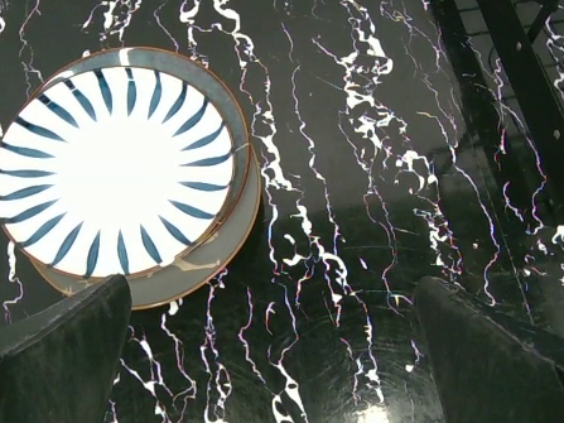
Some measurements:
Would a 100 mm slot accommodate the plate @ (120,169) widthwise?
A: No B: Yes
A
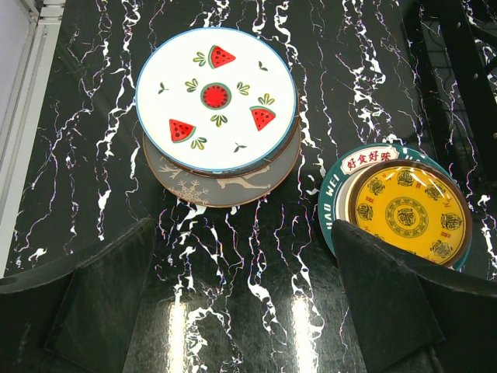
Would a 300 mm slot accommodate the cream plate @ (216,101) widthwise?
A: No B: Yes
B
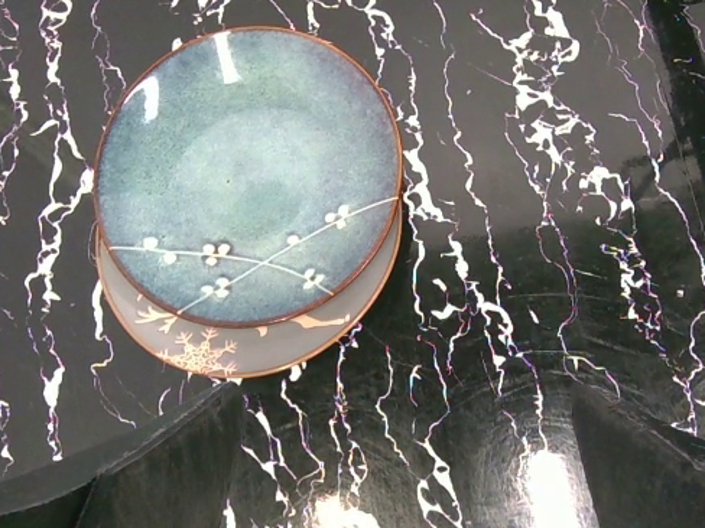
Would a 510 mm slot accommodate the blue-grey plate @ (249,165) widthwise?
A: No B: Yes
B
